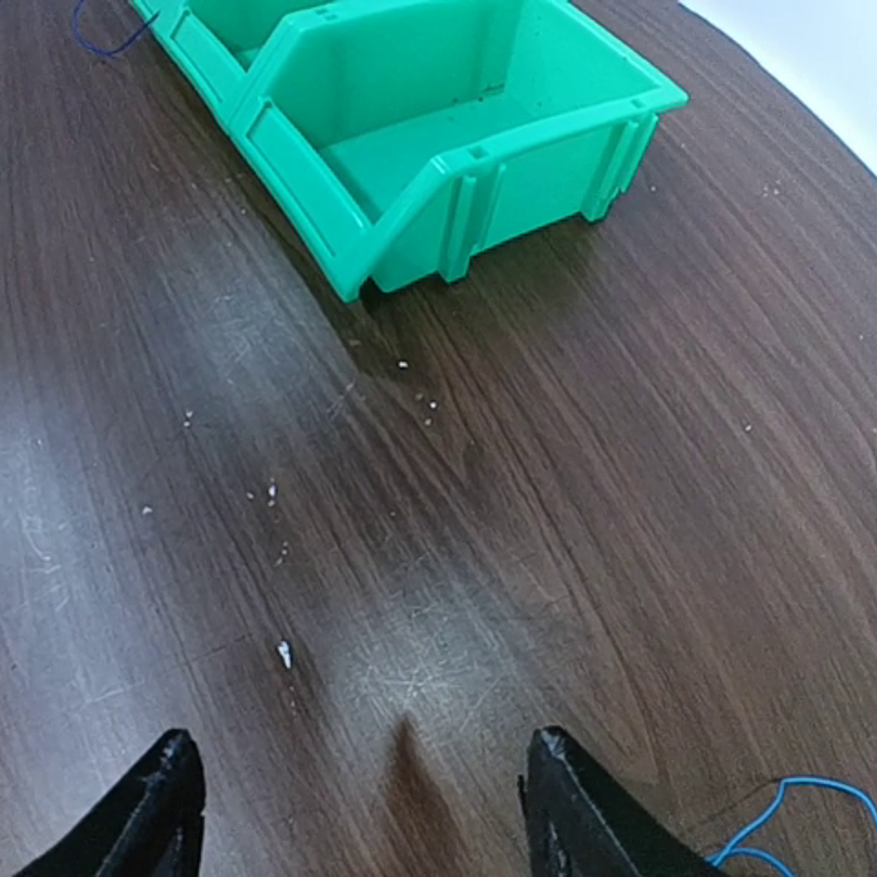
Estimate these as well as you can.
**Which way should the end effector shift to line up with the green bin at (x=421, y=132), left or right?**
Right.

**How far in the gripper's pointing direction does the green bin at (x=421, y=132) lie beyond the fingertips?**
Roughly 11.4 inches.

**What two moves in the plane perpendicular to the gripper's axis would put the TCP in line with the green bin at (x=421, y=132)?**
1.3 inches right; 4.5 inches up.

